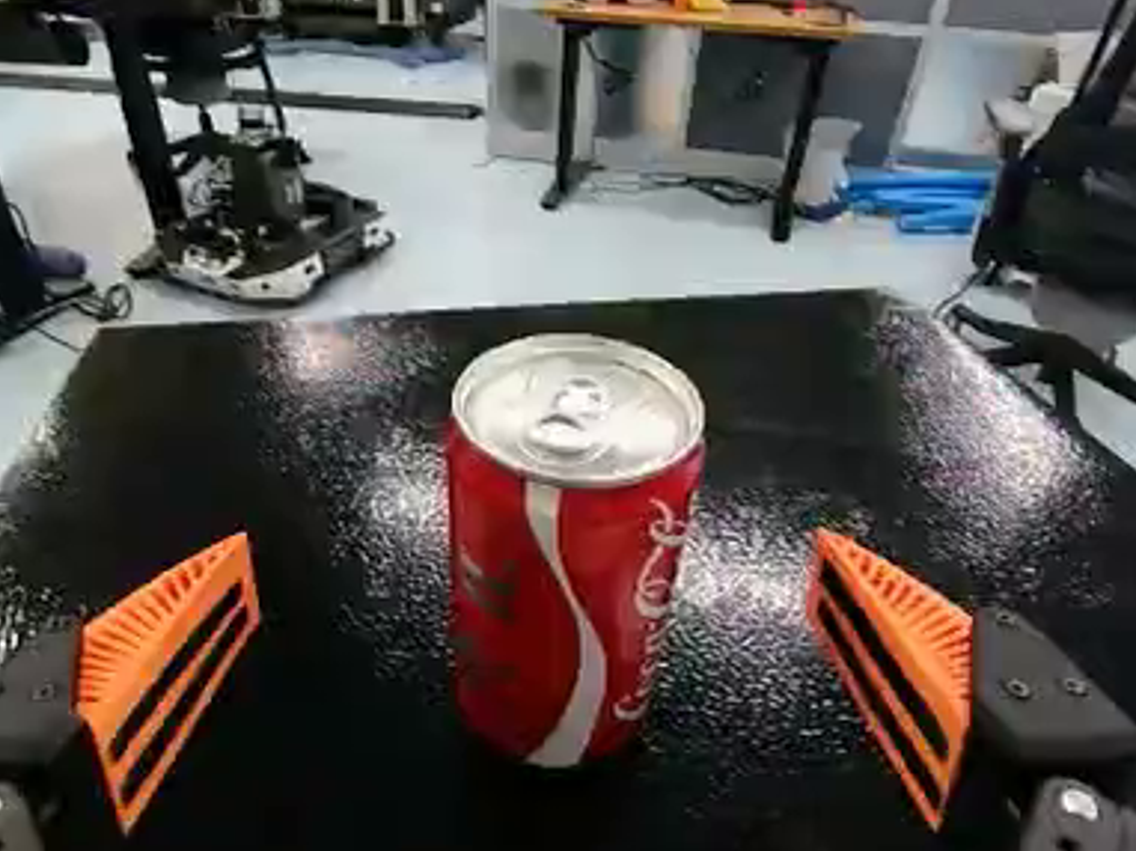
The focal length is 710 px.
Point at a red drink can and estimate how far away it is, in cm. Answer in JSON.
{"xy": [572, 456], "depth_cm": 14.6}
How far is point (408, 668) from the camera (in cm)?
21.9
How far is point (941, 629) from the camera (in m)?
0.137
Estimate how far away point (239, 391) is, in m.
0.334
